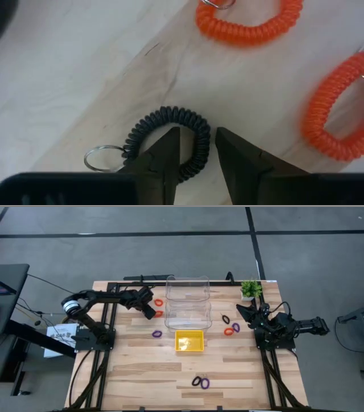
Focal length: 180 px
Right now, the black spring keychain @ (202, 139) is 12 mm from the gripper tips.
